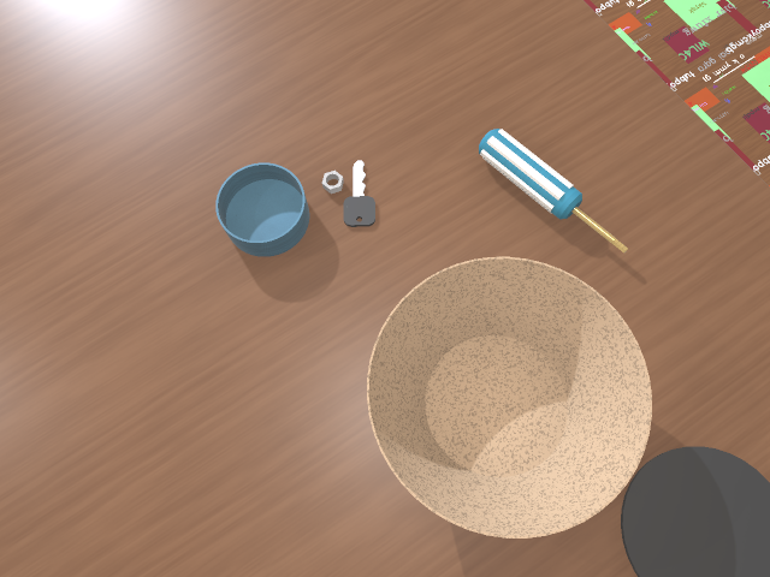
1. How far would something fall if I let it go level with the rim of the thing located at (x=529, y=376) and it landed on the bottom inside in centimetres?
5.0
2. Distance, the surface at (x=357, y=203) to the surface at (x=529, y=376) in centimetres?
15.9
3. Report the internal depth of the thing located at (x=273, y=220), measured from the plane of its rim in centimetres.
1.9
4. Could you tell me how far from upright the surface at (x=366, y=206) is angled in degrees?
90
